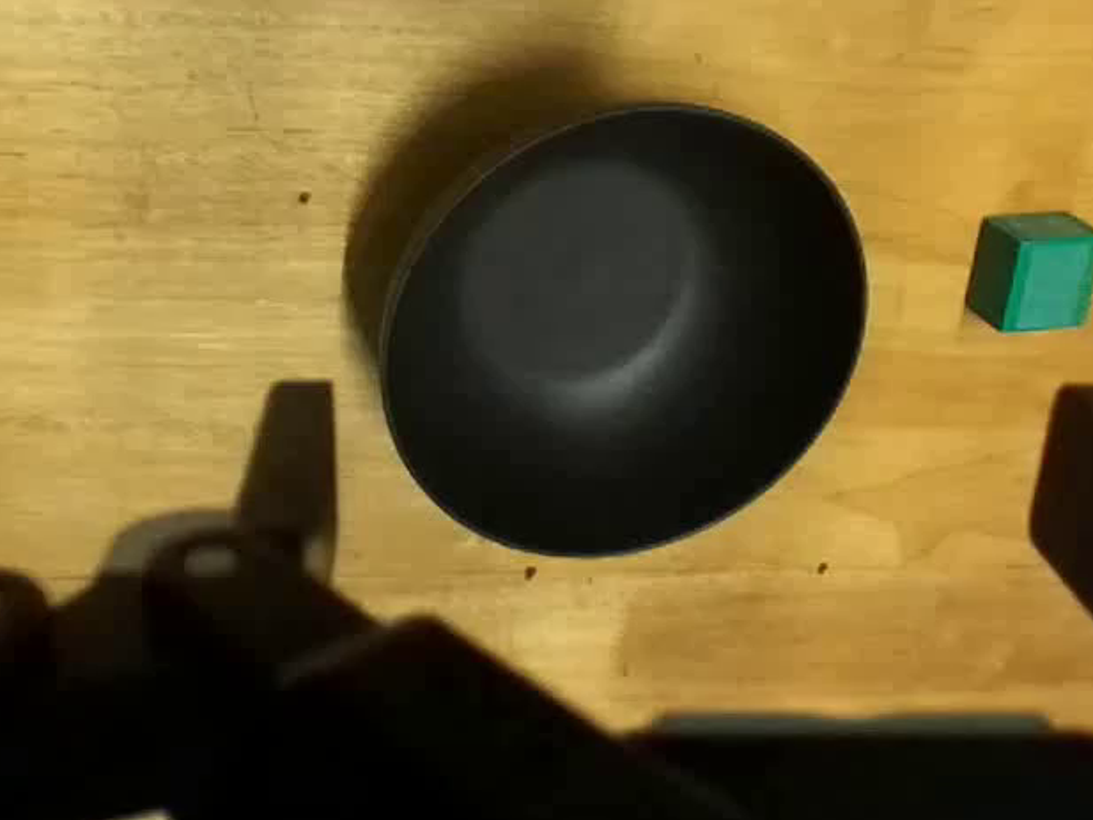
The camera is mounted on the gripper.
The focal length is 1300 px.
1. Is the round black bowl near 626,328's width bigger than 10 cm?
yep
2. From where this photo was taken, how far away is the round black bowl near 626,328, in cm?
48 cm
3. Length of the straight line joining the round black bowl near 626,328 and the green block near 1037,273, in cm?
16 cm
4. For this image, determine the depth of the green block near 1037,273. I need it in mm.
487 mm
